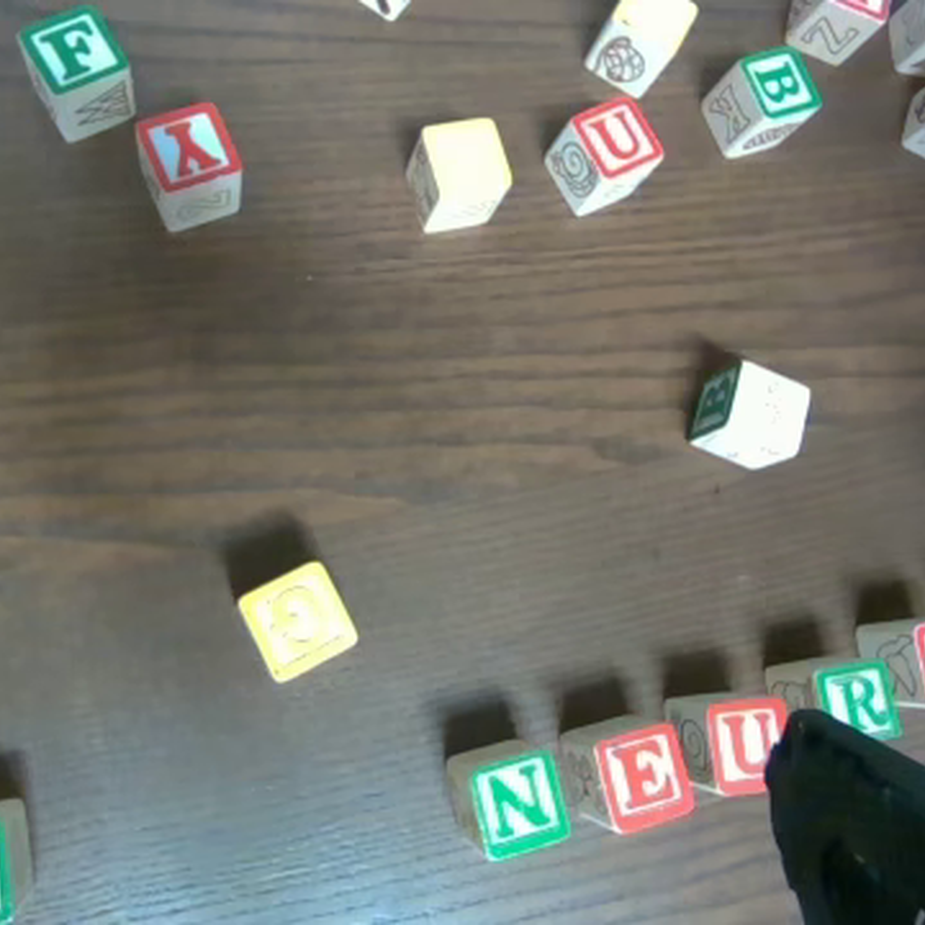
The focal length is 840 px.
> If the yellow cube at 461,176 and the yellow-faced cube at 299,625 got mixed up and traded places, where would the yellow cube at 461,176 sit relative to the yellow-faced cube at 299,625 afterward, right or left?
Left
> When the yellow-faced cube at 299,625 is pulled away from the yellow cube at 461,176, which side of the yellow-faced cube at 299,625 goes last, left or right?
Right
